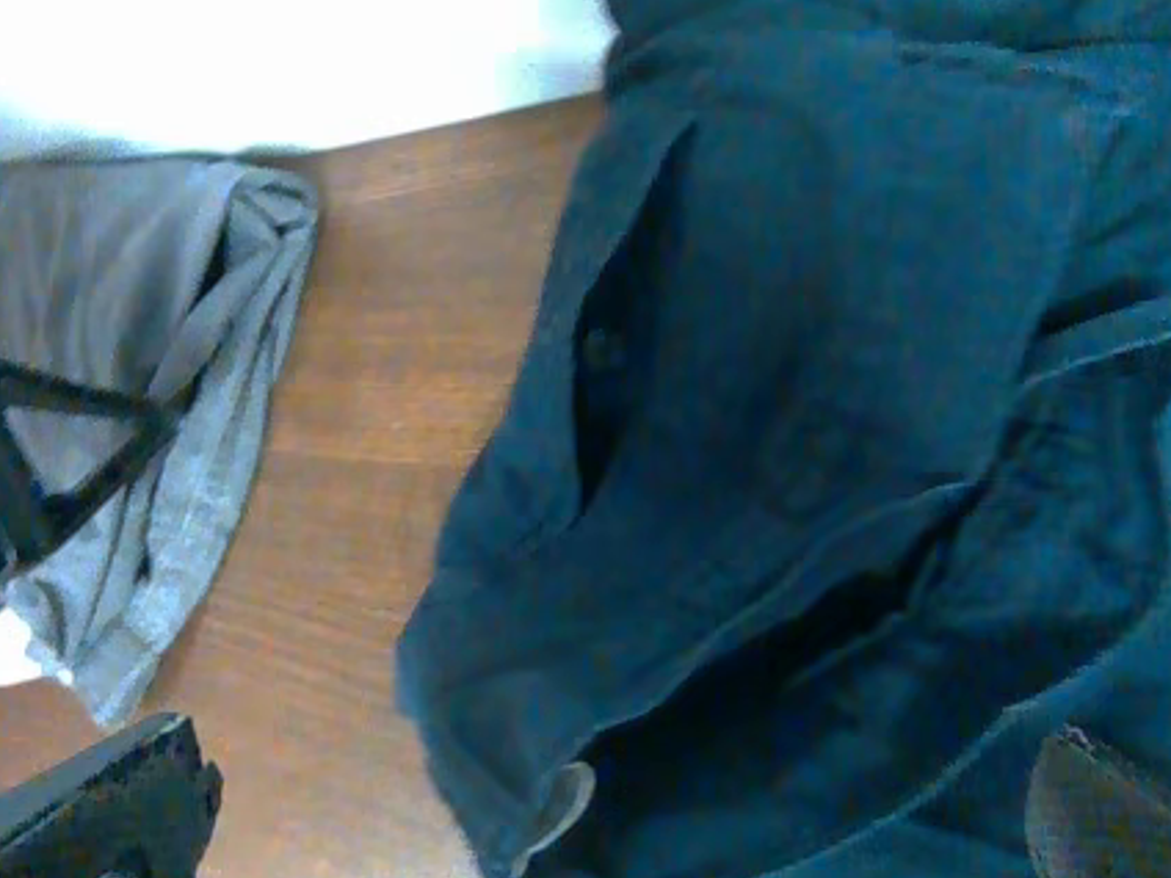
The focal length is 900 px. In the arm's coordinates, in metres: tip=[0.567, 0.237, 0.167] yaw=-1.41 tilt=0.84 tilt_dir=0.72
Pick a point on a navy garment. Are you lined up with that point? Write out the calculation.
Navy garment: pixel (973, 387)
Spot straight below the gripper: (942, 715)
Offset right in the picture ≈ 0.022 m
Offset up in the picture ≈ 0.070 m
Picture right, in the arm's axes = (cos(yaw), sin(yaw)) = (cos(-1.41), sin(-1.41)) = (0.160, -0.987)
Picture up, in the arm's axes = (-sin(yaw), cos(yaw)) = (0.987, 0.160)
Move = offset right × picture right + offset up × picture up = 0.022 × (0.160, -0.987) + 0.070 × (0.987, 0.160) = (0.073, -0.011) m
Goal = tip + move = (0.567, 0.237) + (0.073, -0.011) = (0.640, 0.226) m
Length of the move = √(0.073² + (-0.011)²) = 0.074 m
Lined up (within 0.02 m)? 0.074 ≥ 0.02, so no
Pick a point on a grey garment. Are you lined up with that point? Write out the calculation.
Grey garment: pixel (109, 271)
Spot straight below the gripper: (942, 715)
Offset right in the picture ≈ -0.349 m
Offset up in the picture ≈ 0.187 m
Picture right, in the arm's axes = (cos(yaw), sin(yaw)) = (cos(-1.41), sin(-1.41)) = (0.160, -0.987)
Picture up, in the arm's axes = (-sin(yaw), cos(yaw)) = (0.987, 0.160)
Move = offset right × picture right + offset up × picture up = -0.349 × (0.160, -0.987) + 0.187 × (0.987, 0.160) = (0.129, 0.374) m
Goal = tip + move = (0.567, 0.237) + (0.129, 0.374) = (0.696, 0.611) m
Length of the move = √(0.129² + 0.374²) = 0.396 m
Lined up (within 0.02 m)? 0.396 ≥ 0.02, so no
